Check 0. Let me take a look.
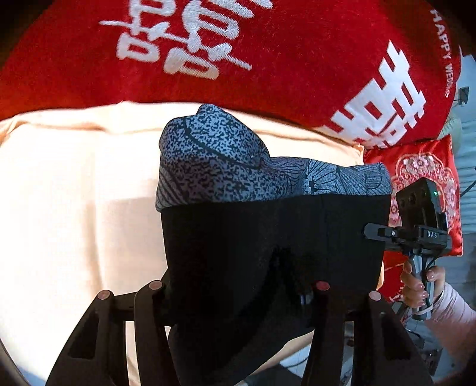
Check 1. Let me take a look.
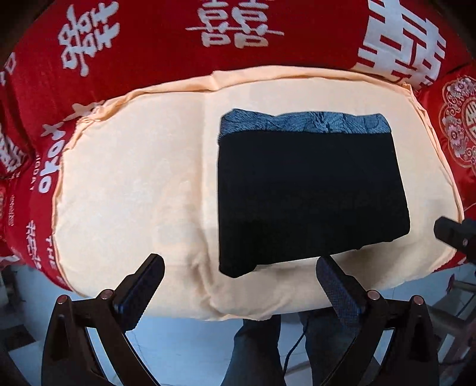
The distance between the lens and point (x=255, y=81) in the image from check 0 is 19 centimeters.
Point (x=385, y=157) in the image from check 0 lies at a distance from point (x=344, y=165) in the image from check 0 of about 19 centimeters.
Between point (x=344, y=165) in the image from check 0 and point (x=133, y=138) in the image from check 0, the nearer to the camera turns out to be point (x=133, y=138) in the image from check 0.
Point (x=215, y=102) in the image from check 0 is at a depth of 23 centimeters.
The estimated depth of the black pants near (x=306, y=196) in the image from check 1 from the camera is 20 centimeters.
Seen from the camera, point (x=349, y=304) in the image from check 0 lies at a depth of 6 centimeters.
